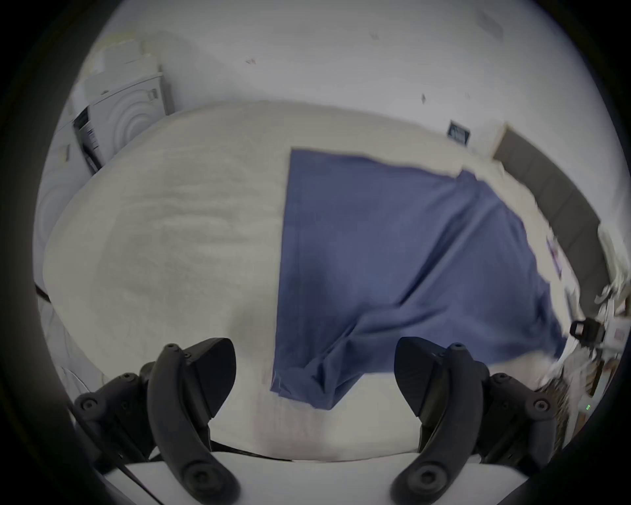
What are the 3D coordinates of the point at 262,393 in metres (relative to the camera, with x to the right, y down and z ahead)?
(-0.042, 0.110, 0.115)

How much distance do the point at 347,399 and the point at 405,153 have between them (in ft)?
1.554

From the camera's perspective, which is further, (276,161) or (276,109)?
(276,109)

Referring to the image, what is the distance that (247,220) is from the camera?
20.8 centimetres

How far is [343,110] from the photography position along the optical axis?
1.892 ft

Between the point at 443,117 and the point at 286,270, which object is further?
the point at 443,117

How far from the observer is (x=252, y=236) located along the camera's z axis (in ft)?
0.642

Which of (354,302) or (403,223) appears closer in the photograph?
(354,302)

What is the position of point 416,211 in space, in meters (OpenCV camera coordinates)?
(0.147, -0.061, 0.244)

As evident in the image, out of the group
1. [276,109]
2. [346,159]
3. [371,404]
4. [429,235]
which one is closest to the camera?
[371,404]

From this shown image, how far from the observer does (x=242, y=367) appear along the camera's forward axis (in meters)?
0.124

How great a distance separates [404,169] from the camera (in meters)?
0.309

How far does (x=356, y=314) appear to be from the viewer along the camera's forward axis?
16.0cm

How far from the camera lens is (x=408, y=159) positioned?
347 millimetres

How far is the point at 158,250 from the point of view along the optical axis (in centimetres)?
17.3

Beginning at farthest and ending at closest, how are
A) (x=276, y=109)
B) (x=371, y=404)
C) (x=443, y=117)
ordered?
(x=443, y=117) → (x=276, y=109) → (x=371, y=404)

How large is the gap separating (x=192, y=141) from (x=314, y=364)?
0.528 meters

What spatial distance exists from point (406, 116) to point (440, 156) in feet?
2.073

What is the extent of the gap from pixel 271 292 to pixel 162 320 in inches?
4.59

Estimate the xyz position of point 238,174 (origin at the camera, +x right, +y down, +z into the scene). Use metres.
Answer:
(-0.123, -0.125, 0.262)

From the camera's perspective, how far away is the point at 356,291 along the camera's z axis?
172mm

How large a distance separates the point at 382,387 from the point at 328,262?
129 mm

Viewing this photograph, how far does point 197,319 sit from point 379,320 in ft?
0.545
